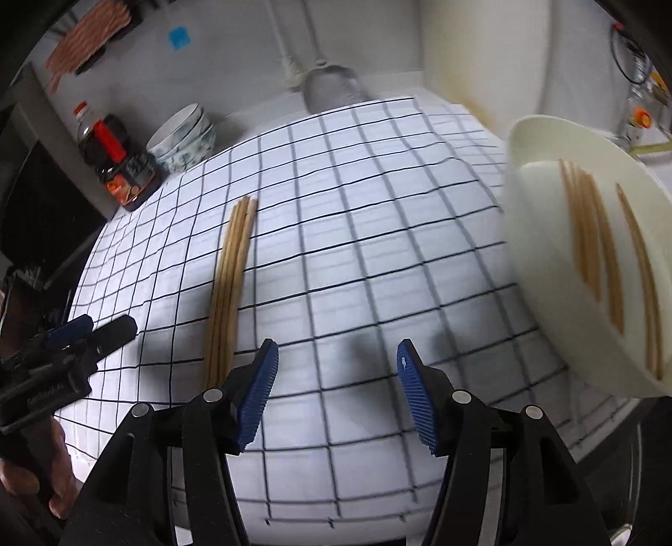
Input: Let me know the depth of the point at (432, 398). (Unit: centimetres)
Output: 7.6 cm
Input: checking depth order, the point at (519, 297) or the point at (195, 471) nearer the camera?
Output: the point at (195, 471)
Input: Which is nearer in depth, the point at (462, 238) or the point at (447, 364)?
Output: the point at (447, 364)
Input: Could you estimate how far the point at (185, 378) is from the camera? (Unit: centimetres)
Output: 18.9 cm
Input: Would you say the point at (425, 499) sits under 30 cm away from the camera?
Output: yep
